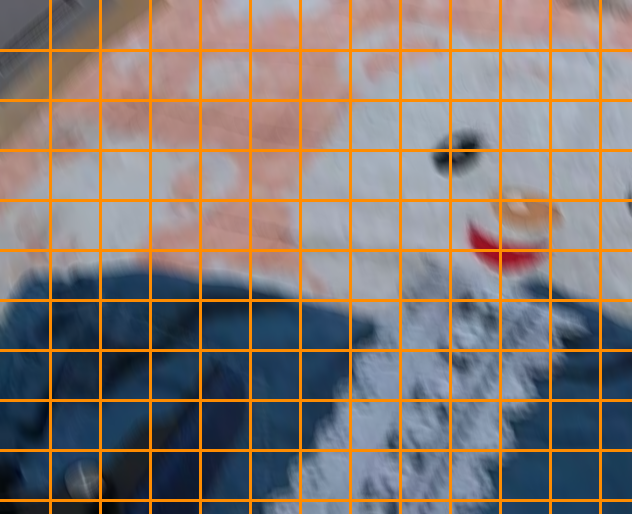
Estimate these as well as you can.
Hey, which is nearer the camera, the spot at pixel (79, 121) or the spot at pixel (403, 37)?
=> The spot at pixel (403, 37) is nearer.
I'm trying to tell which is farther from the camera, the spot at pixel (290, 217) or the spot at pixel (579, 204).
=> The spot at pixel (290, 217) lies farther out.
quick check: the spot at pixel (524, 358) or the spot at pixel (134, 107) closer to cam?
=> That would be the spot at pixel (524, 358).
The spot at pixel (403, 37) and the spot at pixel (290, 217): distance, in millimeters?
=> roughly 187 mm
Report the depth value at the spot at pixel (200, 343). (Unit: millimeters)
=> The depth is 251 mm.
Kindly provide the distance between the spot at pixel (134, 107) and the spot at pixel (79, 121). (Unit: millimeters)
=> About 69 mm apart.
